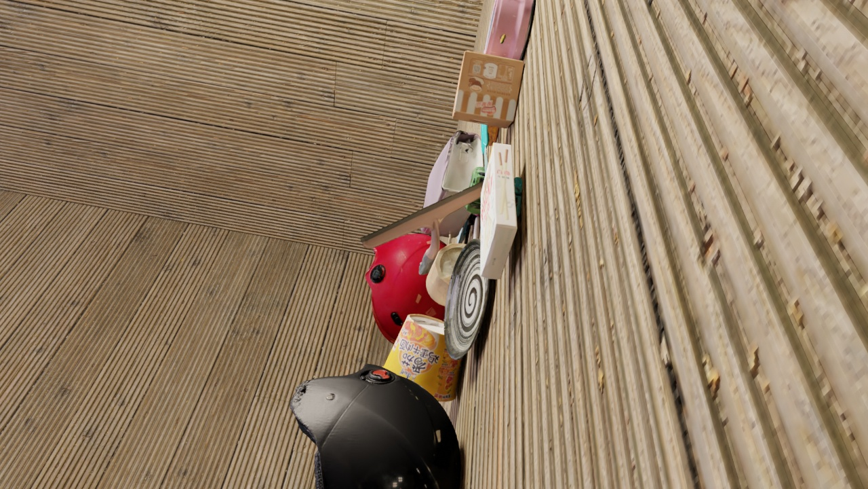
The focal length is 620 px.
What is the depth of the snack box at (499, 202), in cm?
74.7
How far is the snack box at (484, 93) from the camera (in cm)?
97.6
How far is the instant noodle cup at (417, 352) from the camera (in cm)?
105.6
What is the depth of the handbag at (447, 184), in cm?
124.2
